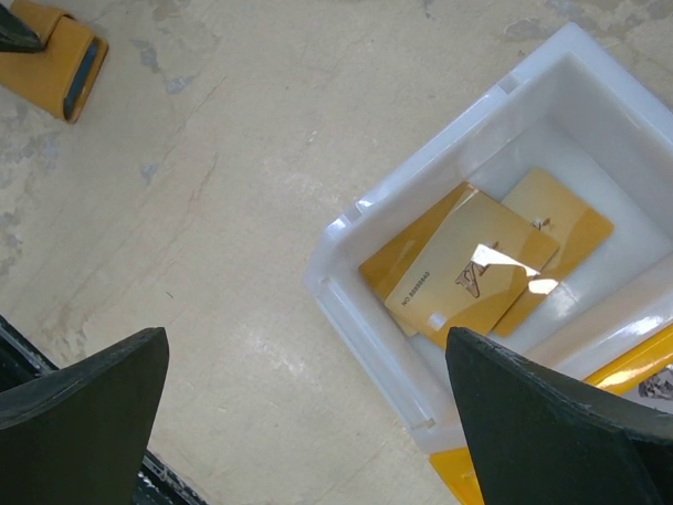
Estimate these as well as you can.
### Tell me the distance from the viewpoint to pixel (409,113). Measure in cm.
30.5

### Tell me the distance from the viewpoint to pixel (669,225). Measure in cm.
24.7

### Tell me the distance from the viewpoint to pixel (345,92). Measure in cm.
31.9

### Tell me the distance from the viewpoint to pixel (285,427). Measure in cm.
31.7

### Tell me the distance from the viewpoint to pixel (70,355). Measure in cm.
37.7

### Tell me the distance from the viewpoint to pixel (666,382). Measure in cm.
25.1

### Looking at this photo, what's the depth of pixel (135,125) in cm?
37.1

### Distance, pixel (135,125) to pixel (70,355) in cm?
19.3

